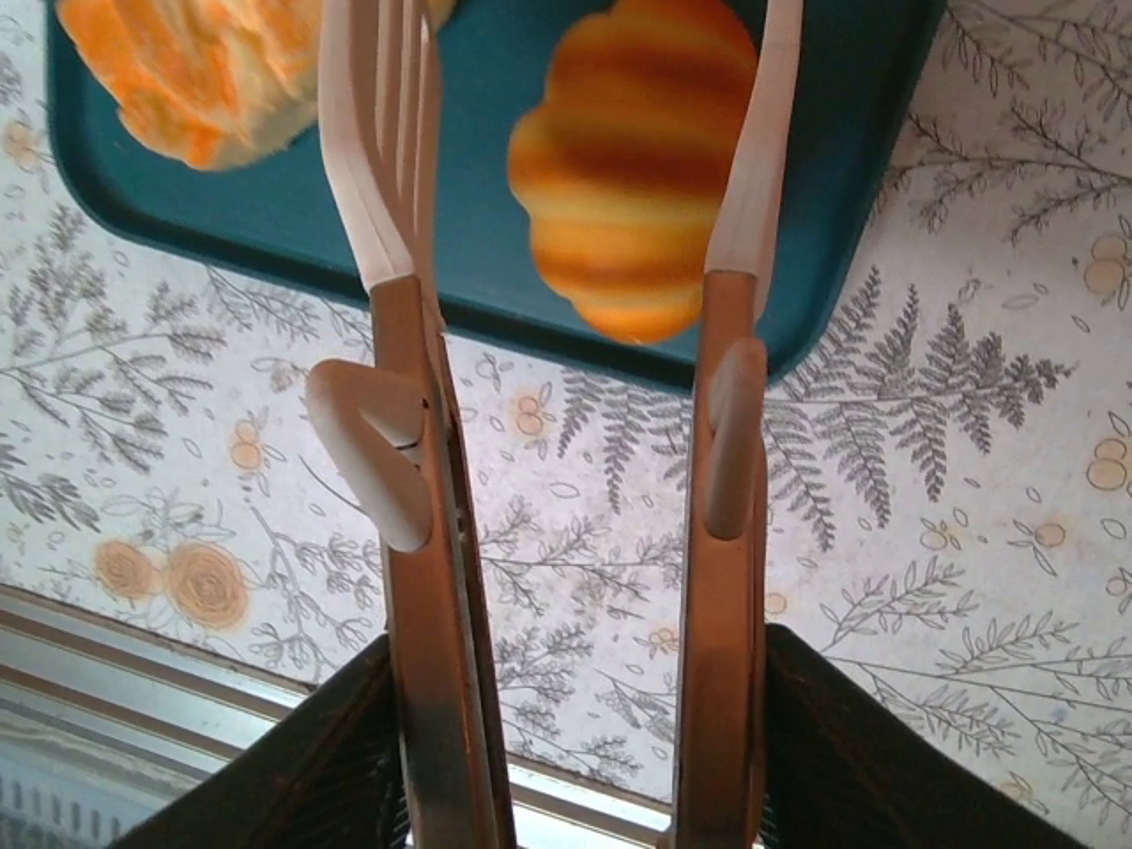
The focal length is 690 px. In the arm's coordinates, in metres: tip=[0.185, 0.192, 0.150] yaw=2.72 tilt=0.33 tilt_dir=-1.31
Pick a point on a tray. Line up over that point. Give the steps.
Tray: pixel (260, 220)
Where the gripper would land: (668, 439)
Offset right in the picture: about -0.140 m
Offset up in the picture: about 0.074 m
Picture right, in the arm's axes = (cos(yaw), sin(yaw)) = (cos(2.72), sin(2.72)) = (-0.912, 0.409)
Picture up, in the arm's axes = (-sin(yaw), cos(yaw)) = (-0.409, -0.912)
Move = offset right * picture right + offset up * picture up = -0.140 * (-0.912, 0.409) + 0.074 * (-0.409, -0.912) = (0.097, -0.125) m
Target = tip + move = (0.185, 0.192) + (0.097, -0.125) = (0.282, 0.067) m
Length of the move = sqrt(0.097^2 + (-0.125)^2) = 0.158 m
Lined up to begin with (within 0.02 m)? 0.158 >= 0.02, so no
